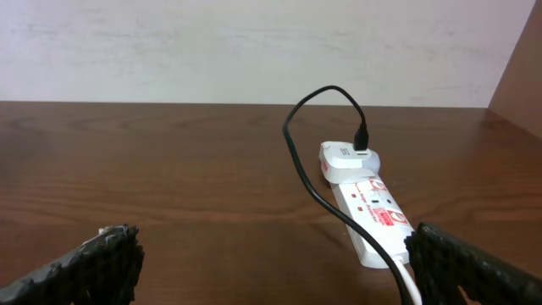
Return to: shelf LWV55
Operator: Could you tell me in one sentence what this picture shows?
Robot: A white power strip with an adapter and a black cable plugged into it sits on a dark brown wooden surface, with dark gripper fingers at the lower edges.
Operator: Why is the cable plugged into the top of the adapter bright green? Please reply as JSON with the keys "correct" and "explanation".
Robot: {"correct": false, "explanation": "The cable plugged into the top of the adapter is black, not bright green."}
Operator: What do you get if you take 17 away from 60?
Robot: Forty-three (43)
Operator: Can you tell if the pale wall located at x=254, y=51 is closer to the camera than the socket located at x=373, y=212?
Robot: no
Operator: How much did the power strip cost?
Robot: I can't tell the price of the power strip from a photo.
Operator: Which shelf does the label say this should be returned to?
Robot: It should be returned to shelf LWV55.
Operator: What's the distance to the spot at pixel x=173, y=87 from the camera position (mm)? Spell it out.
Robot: five hundred eighty-five millimetres
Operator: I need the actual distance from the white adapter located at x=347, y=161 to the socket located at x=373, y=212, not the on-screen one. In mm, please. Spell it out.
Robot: sixty-seven millimetres
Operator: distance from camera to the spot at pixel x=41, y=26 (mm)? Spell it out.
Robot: five hundred five millimetres
